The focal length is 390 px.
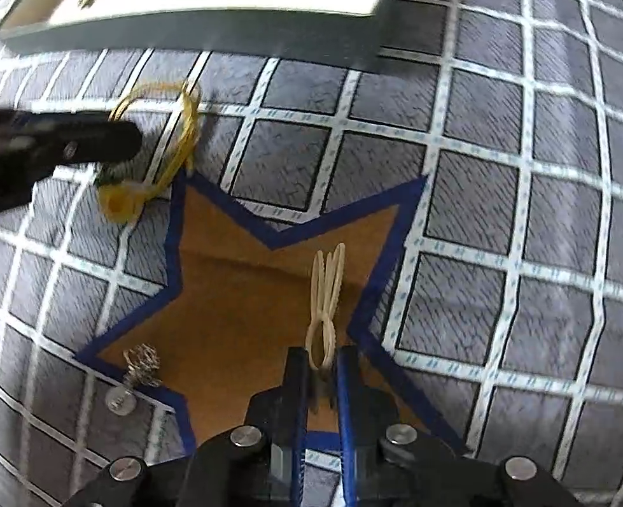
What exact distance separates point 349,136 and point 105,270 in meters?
0.122

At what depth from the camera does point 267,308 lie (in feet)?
0.476

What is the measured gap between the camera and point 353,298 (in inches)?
5.52

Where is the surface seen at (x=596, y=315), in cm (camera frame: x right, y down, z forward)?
(11.1, 2.4, 12.2)

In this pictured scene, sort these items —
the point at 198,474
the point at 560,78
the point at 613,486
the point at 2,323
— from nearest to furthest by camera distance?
1. the point at 198,474
2. the point at 613,486
3. the point at 560,78
4. the point at 2,323

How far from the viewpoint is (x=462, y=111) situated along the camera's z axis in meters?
0.149

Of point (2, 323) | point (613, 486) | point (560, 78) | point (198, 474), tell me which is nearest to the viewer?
point (198, 474)

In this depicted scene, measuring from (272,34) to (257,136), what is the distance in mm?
49

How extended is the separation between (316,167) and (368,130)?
2.7 cm

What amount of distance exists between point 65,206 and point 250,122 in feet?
0.349

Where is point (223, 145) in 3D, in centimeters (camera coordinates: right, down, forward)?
(-3.8, -4.7, 16.4)

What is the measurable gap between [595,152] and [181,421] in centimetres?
21.0

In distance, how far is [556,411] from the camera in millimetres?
117

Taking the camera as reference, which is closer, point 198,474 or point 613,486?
point 198,474

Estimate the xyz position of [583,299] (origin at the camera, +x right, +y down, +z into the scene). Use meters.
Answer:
(0.105, 0.017, 0.124)

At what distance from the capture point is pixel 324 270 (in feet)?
0.462

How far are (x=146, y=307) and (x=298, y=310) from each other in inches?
2.58

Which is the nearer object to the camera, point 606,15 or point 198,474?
point 198,474

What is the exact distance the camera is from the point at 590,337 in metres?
0.120

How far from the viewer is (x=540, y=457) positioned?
0.114 meters

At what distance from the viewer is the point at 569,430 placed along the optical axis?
114 millimetres

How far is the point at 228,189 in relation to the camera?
15.9cm

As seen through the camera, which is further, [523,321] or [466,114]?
[466,114]
